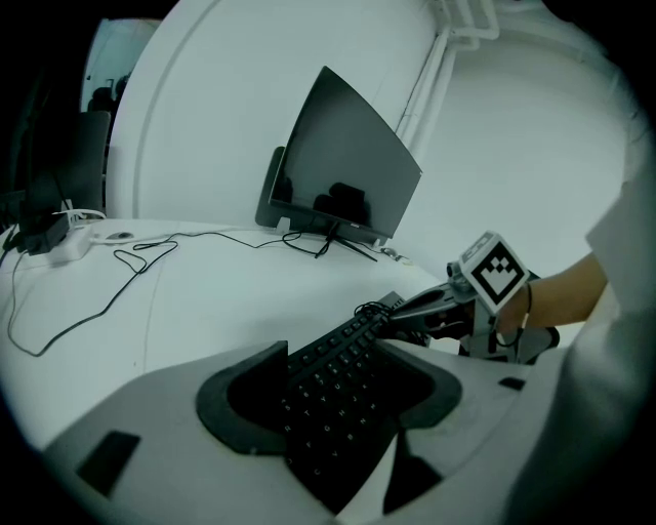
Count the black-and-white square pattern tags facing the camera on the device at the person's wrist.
There is one black-and-white pattern tag facing the camera.

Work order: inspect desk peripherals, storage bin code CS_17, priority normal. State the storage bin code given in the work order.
CS_17

Where along the depth axis is the surface at 323,256, counting from the camera (millimetres)?
470

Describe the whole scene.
A wide-angle view shows a white table with a dark monitor standing near the back and black cables running across the surface. In the foreground, a black keyboard lies between the dark jaws of a gripper, while a person's arm reaches in from the right with another device carrying a patterned tag. The walls are white, with pipes running up near the ceiling.

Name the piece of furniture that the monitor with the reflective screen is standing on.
On the white table.

